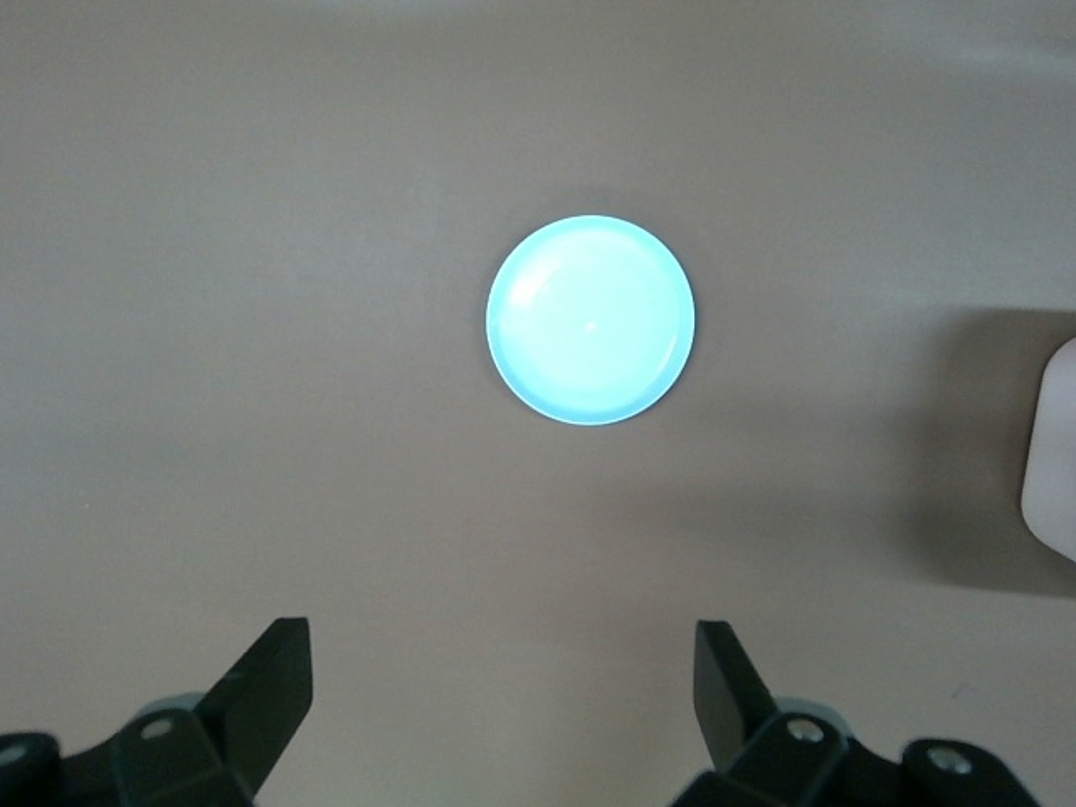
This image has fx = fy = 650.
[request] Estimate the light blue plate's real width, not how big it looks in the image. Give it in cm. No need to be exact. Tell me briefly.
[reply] About 19 centimetres, judging by the image.
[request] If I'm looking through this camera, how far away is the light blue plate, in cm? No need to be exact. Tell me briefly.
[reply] I'd estimate 59 centimetres.
